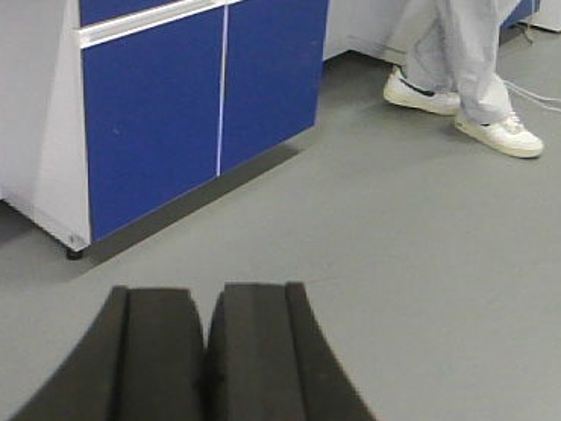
<question>How far from the surface at [293, 330] is the surface at [329, 117] in m? Reply in plain English.</question>
<answer>Just about 2.21 m.</answer>
<question>Depth of the surface at [429, 403] from the viewer in m? Reply in plain English.</question>
<answer>Roughly 1.35 m from the viewpoint.</answer>
<question>Tell me the distance from the viewpoint to the surface at [417, 312]. In m, please. Reply in plain English.</question>
<answer>Somewhere near 1.56 m.</answer>
<question>From this vantage point, how far off is the surface at [234, 144] in m? Reply in plain English.</question>
<answer>It's about 1.77 m away.</answer>
<question>What's the distance from my viewpoint to the surface at [329, 117] in m? Reply in plain English.</question>
<answer>About 2.30 m.</answer>
<question>Compared with the surface at [535, 324], is the surface at [293, 330] closer to the camera? True or false?</question>
<answer>true</answer>
<question>What distance separates the surface at [182, 273] from the camera in m? Reply in plain English.</question>
<answer>1.59 m from the camera.</answer>
